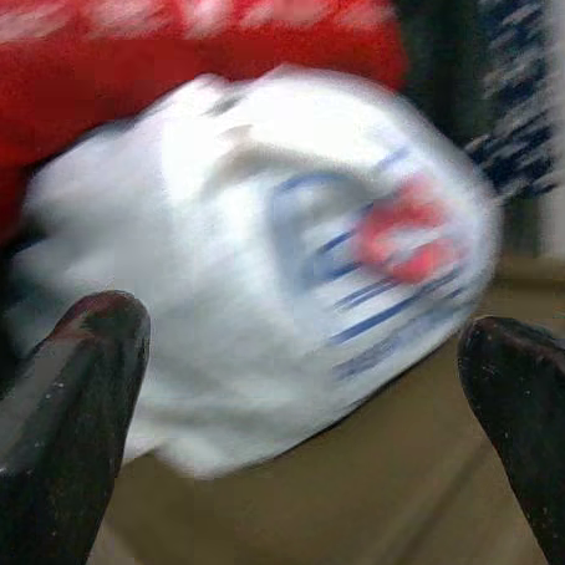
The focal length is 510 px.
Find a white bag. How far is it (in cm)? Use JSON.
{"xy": [303, 237], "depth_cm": 28.5}
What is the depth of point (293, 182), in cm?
28.4
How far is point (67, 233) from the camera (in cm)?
31.8
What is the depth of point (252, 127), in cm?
29.7
